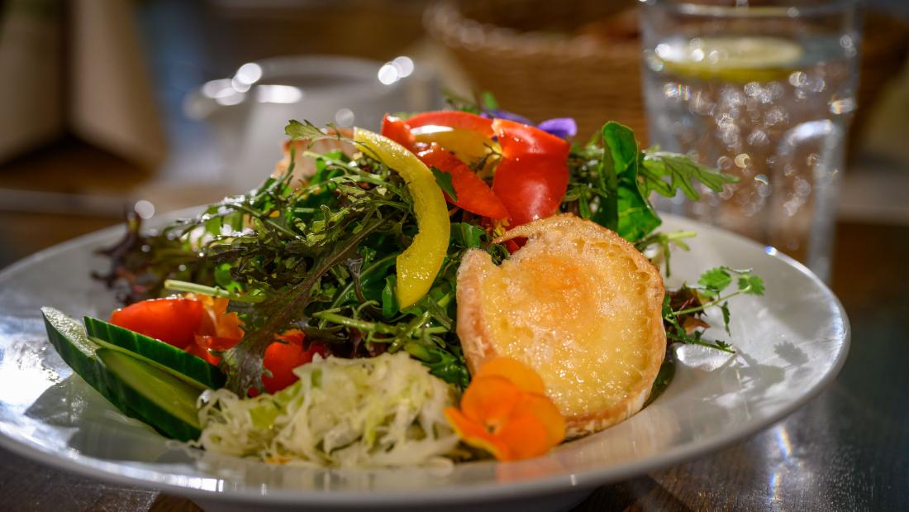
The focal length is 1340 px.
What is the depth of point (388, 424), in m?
0.33
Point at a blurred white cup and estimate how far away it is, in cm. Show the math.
Pixel: (300, 99)
Opposite edges: (191, 117), (430, 75)
Apparent size = √((430 − 191)² + (117 − 75)²) = 243 px
Real size ≈ 10.7 cm
Depth = focal length × real size ÷ apparent size = 1340 × 10.7 ÷ 243 = 59.0 cm
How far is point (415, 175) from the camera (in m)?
0.37
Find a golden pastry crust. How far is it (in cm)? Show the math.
Pixel: (568, 318)
Opposite edges: (472, 250), (652, 383)
Apparent size = √((652 − 472)² + (383 − 250)²) = 224 px
Real size ≈ 5.8 cm
Depth = focal length × real size ÷ apparent size = 1340 × 5.8 ÷ 224 = 34.7 cm
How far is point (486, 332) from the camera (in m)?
0.34
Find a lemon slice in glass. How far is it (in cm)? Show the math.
Pixel: (732, 58)
Opposite edges: (657, 55), (801, 58)
Apparent size = √((801 − 657)² + (58 − 55)²) = 144 px
Real size ≈ 6.4 cm
Depth = focal length × real size ÷ apparent size = 1340 × 6.4 ÷ 144 = 59.6 cm
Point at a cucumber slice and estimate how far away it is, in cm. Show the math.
Pixel: (126, 380)
Opposite edges: (41, 311), (199, 429)
Apparent size = √((199 − 41)² + (429 − 311)²) = 197 px
Real size ≈ 5.1 cm
Depth = focal length × real size ÷ apparent size = 1340 × 5.1 ÷ 197 = 34.7 cm
